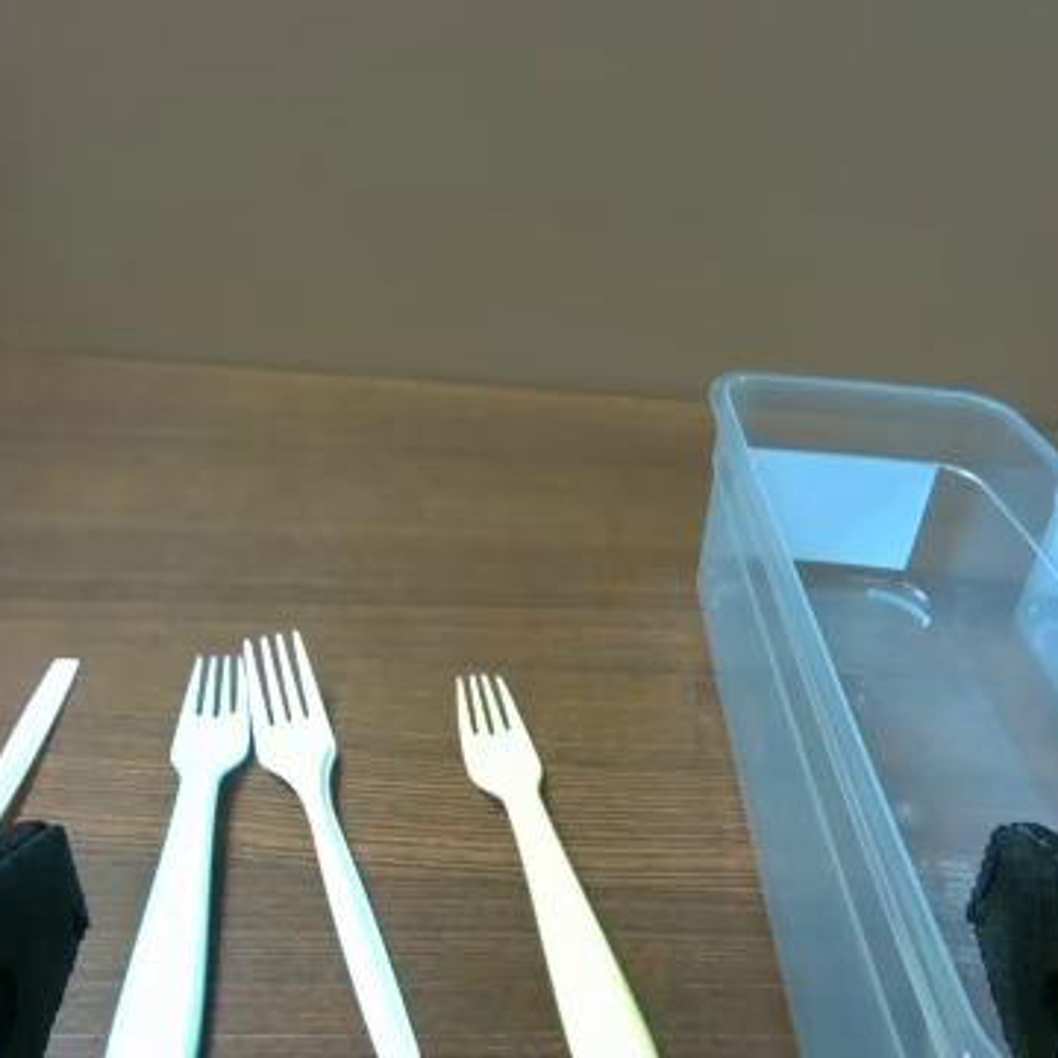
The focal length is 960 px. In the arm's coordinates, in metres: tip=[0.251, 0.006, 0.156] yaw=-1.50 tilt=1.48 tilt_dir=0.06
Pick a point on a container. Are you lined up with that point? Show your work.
Container: pixel (983, 659)
Where the gripper would land if lowered vertically: below the image
Gap right in the image ≈ 0.212 m
Gap up in the image ≈ 0.262 m
Image right, in the arm's axes = (cos(yaw), sin(yaw)) = (cos(-1.50), sin(-1.50)) = (0.071, -0.997)
Image up, in the arm's axes = (-sin(yaw), cos(yaw)) = (0.997, 0.071)
Move = gap right · image right + gap up · image up = 0.212 · (0.071, -0.997) + 0.262 · (0.997, 0.071) = (0.276, -0.193) m
New position = tip + move = (0.251, 0.006) + (0.276, -0.193) = (0.527, -0.187) m
Length of the move = √(0.276² + (-0.193)²) = 0.337 m
Lined up (within 0.02 m)? 0.337 ≥ 0.02, so no
